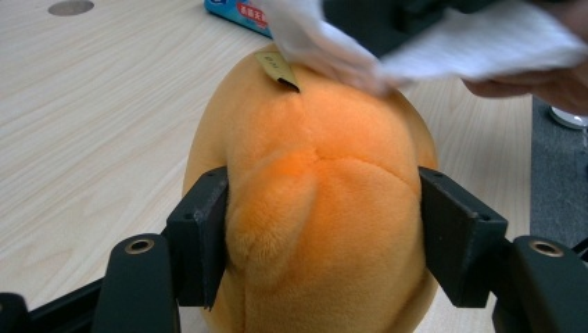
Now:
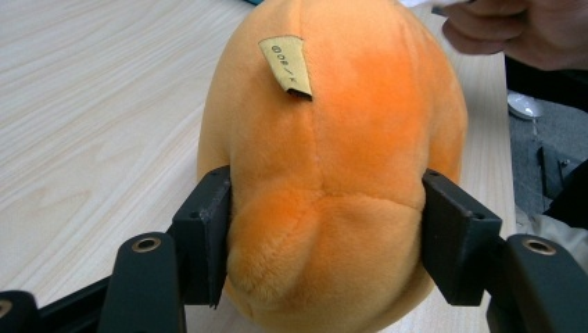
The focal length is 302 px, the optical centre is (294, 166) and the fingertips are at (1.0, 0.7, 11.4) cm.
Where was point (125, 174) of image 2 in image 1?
[109, 229]
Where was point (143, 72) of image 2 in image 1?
[141, 115]
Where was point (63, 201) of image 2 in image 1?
[46, 260]
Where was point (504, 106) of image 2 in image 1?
[525, 150]
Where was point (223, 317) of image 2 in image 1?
out of view
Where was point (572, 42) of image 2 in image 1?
out of view
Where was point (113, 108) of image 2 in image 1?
[107, 156]
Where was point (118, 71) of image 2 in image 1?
[118, 115]
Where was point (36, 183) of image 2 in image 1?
[25, 240]
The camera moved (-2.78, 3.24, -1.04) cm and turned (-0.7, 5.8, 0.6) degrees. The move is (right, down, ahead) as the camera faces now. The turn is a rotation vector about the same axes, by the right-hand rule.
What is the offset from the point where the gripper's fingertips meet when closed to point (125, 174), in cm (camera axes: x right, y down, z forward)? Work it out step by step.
Match in image 1: (109, 229)
Lens distortion: small
Corrected for the turn = (109, 229) rotated by (0.7, -5.8, -0.6) degrees = (65, 232)
Parallax in x = 65 - 125 = -60 px
Pixels from centre = 65 - 294 = -229 px
Depth = (focal length * move right - pixels from centre * move ahead) / parallax = (302 * (-2.78) - (-229) * (-1.04)) / (-60) = (-839.56 - 238.16) / (-60) = -1077.72 / (-60) = 18.0 cm
Right of the camera = (x - centre x) * depth / focal length = (125 - 294) * 18.0 / 302 = -10.1 cm
Down from the camera = (y - centre y) * depth / focal length = (174 - 166) * 18.0 / 302 = 0.5 cm
Offset = (right, down, depth) - fingertips = (-10.1, 0.5, 18.0) - (1.0, 0.7, 11.4) = (-11.1, -0.2, 6.6) cm
Between the fingers? no
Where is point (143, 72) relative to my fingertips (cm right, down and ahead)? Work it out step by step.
Match in image 1: (141, 115)
Lens distortion: small
Corrected for the turn = (141, 115) rotated by (0.7, -5.8, -0.6) degrees = (99, 110)
Parallax in x = 99 - 143 = -44 px
Pixels from centre = 99 - 294 = -195 px
Depth = (focal length * move right - pixels from centre * move ahead) / parallax = (302 * (-2.78) - (-195) * (-1.04)) / (-44) = (-839.56 - 202.8) / (-44) = -1042.36 / (-44) = 23.7 cm
Right of the camera = (x - centre x) * depth / focal length = (143 - 294) * 23.7 / 302 = -11.8 cm
Down from the camera = (y - centre y) * depth / focal length = (72 - 166) * 23.7 / 302 = -7.4 cm
Offset = (right, down, depth) - fingertips = (-11.8, -7.4, 23.7) - (1.0, 0.7, 11.4) = (-12.8, -8.1, 12.3) cm
Between the fingers? no
